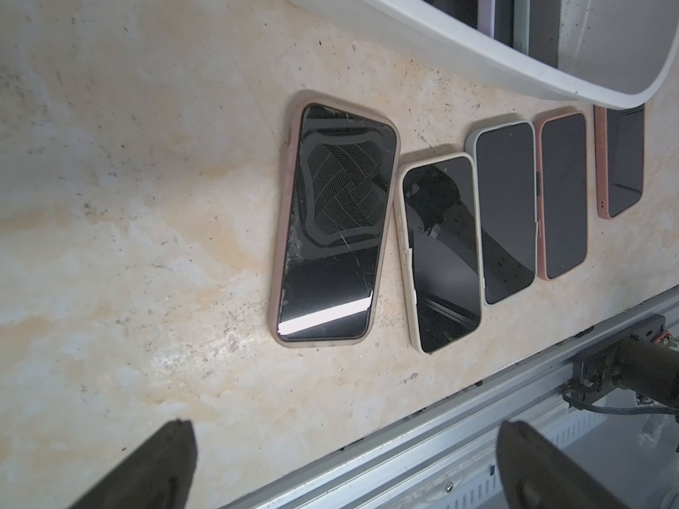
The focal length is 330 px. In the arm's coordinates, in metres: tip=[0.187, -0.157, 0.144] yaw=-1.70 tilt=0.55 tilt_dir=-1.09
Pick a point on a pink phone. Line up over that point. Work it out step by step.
Pink phone: pixel (560, 131)
Going straight down, the gripper lands at: (243, 296)
Gap right in the image ≈ 0.294 m
Gap up in the image ≈ 0.111 m
Image right, in the arm's axes = (cos(yaw), sin(yaw)) = (cos(-1.70), sin(-1.70)) = (-0.129, -0.992)
Image up, in the arm's axes = (-sin(yaw), cos(yaw)) = (0.992, -0.129)
Move = gap right × image right + gap up × image up = 0.294 × (-0.129, -0.992) + 0.111 × (0.992, -0.129) = (0.072, -0.306) m
New position = tip + move = (0.187, -0.157) + (0.072, -0.306) = (0.259, -0.463) m
Distance to move = √(0.072² + (-0.306)²) = 0.314 m
Lined up already (within 0.02 m)? 0.314 ≥ 0.02, so no
